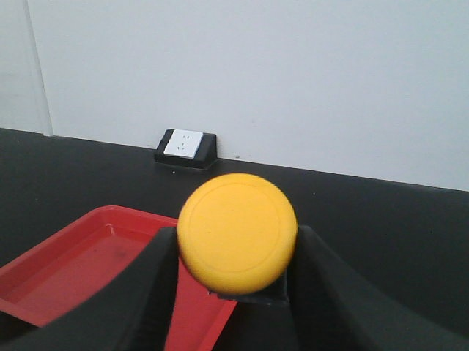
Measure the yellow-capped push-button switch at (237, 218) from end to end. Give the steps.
True size ≈ 3.9 cm
Opposite edges: (237, 173), (237, 294)
Size in the image = 294 - 173 = 121 px
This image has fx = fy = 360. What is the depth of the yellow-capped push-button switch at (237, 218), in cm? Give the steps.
Distance = focal length · true size / size in the image = 360 · 3.9 / 121 = 11.6 cm
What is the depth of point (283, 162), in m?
0.93
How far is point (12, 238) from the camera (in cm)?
64.0
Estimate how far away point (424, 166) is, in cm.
81.8
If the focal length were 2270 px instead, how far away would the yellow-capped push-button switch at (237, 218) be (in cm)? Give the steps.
Distance = focal length · true size / size in the image = 2270 · 3.9 / 121 = 73.2 cm
